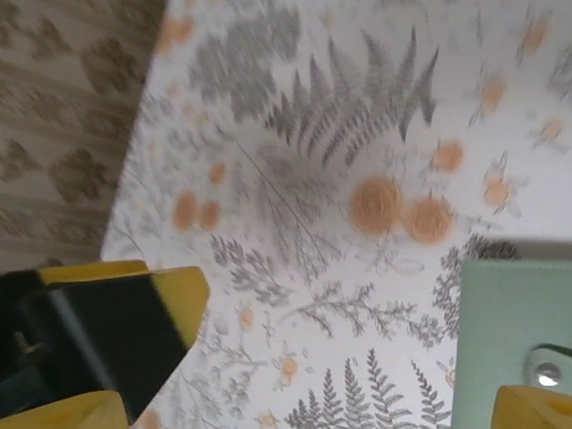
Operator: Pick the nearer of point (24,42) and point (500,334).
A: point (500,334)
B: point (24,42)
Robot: A
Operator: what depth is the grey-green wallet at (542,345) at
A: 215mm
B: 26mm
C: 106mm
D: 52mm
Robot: A
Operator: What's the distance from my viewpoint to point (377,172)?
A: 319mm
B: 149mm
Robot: A
